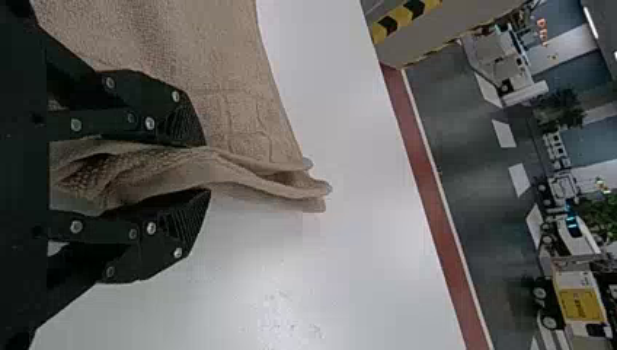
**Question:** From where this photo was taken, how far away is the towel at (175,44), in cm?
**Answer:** Close to 21.2 cm.

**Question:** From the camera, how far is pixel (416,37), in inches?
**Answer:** I'd estimate 91.1 in.

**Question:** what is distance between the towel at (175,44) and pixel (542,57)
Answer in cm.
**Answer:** Just about 1371.5 cm.

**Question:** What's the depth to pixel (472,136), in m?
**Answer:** Somewhere near 4.435 m.

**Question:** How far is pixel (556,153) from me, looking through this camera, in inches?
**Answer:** Roughly 431.9 in.

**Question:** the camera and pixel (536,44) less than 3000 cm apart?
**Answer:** yes

